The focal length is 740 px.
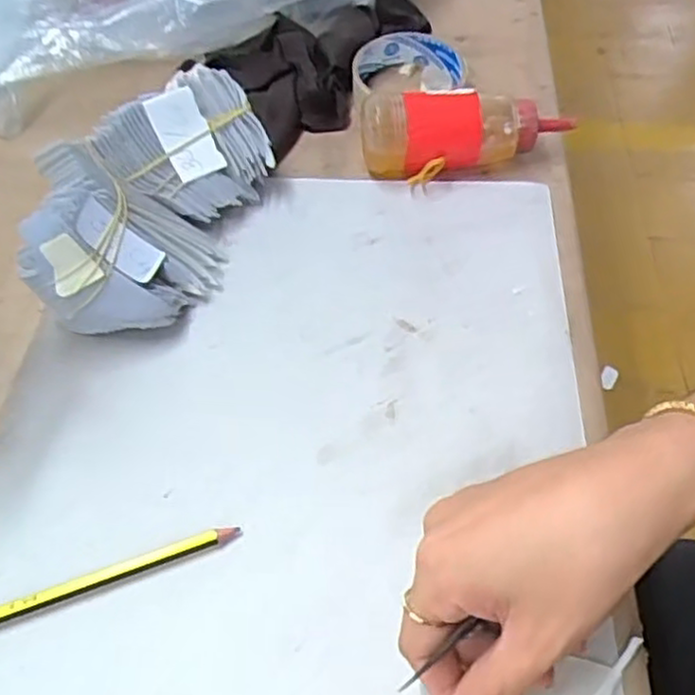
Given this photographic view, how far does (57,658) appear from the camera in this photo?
309mm

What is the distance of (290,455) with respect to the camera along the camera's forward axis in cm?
36.9

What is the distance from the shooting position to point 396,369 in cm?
40.3

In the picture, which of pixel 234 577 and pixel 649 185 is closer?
pixel 234 577

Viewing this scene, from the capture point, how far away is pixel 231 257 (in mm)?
455

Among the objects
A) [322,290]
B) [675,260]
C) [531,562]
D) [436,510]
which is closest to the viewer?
[531,562]

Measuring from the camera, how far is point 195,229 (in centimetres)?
45.3

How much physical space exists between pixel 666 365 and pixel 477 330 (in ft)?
3.421

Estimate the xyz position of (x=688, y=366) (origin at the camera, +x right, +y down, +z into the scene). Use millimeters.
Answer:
(613, 35, 1327)

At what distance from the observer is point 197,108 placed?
45.8 centimetres

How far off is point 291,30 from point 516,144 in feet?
0.656

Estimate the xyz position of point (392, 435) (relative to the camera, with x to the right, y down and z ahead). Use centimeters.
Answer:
(2.3, 4.5, 37.7)

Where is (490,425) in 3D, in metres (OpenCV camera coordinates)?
(0.074, 0.040, 0.383)

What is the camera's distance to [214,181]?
1.508ft

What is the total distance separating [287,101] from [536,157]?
0.586ft

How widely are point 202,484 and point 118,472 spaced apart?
0.043 m

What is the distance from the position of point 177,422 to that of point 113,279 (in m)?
0.082

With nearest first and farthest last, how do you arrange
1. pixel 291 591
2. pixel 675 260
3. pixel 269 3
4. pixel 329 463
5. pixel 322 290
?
1. pixel 291 591
2. pixel 329 463
3. pixel 322 290
4. pixel 269 3
5. pixel 675 260

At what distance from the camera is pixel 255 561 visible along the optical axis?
1.106ft

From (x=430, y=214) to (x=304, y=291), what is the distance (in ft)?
0.329

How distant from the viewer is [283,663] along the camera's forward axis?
31.5cm

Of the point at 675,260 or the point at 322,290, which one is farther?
the point at 675,260

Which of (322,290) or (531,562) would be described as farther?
(322,290)
